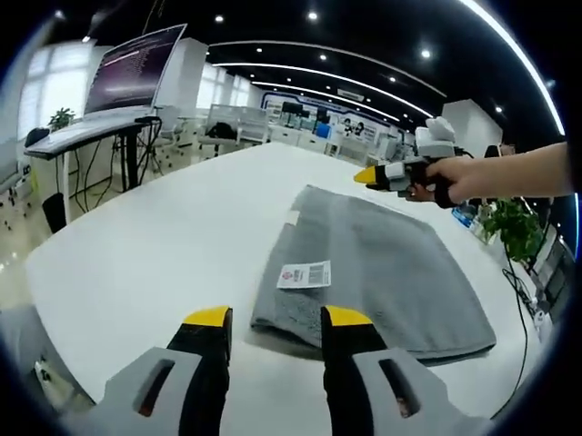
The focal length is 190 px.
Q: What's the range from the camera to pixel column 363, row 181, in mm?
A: about 313 mm
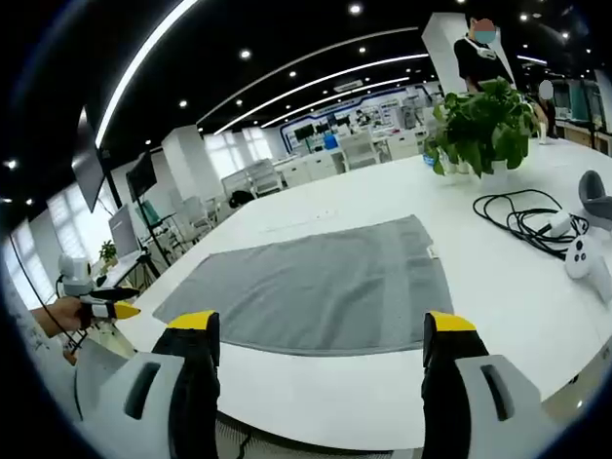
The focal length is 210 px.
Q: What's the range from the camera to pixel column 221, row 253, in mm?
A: about 702 mm
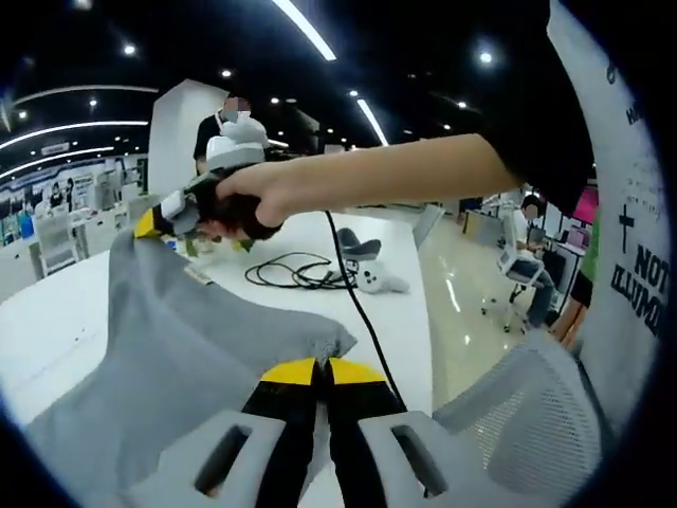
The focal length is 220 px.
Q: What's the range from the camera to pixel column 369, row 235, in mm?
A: about 1137 mm
